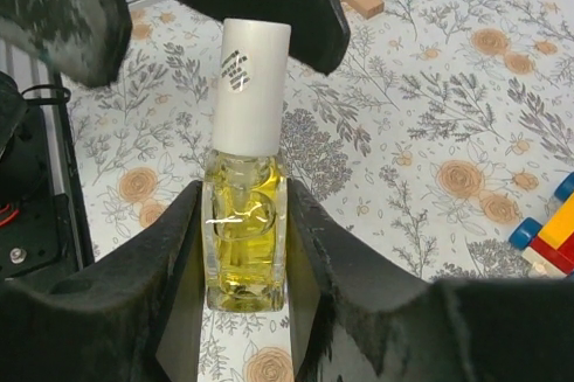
<question>Judging by the image, which way, down or up, should the bottle at (244,188) go to reach the white cap at (255,39)?</question>
<answer>Up.</answer>
<question>Is the bottle at (244,188) too wide for the fingers, given they open to 0.0076 meters? Reply YES or NO.</question>
<answer>YES.</answer>
<question>Is the white cap at (255,39) narrower than 0.04 meters or not? Reply YES or NO.</question>
<answer>YES.</answer>
